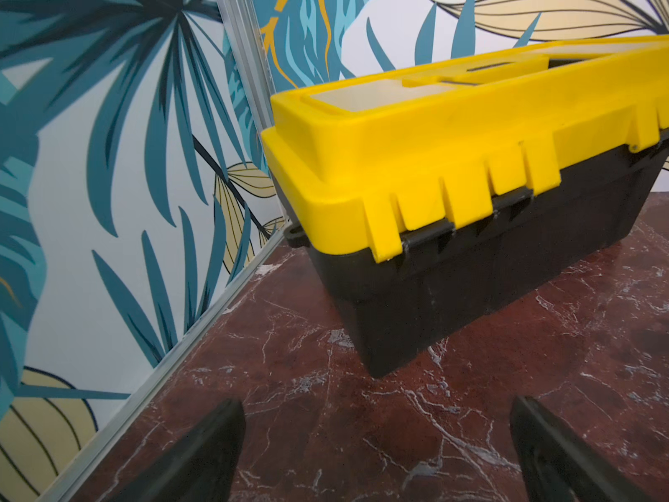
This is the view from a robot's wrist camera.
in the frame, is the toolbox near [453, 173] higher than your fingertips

Yes

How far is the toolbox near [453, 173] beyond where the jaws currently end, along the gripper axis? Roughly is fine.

74 millimetres

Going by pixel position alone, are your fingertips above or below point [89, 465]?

Above

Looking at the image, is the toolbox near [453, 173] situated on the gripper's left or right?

Right

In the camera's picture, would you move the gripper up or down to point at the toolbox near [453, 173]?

Up

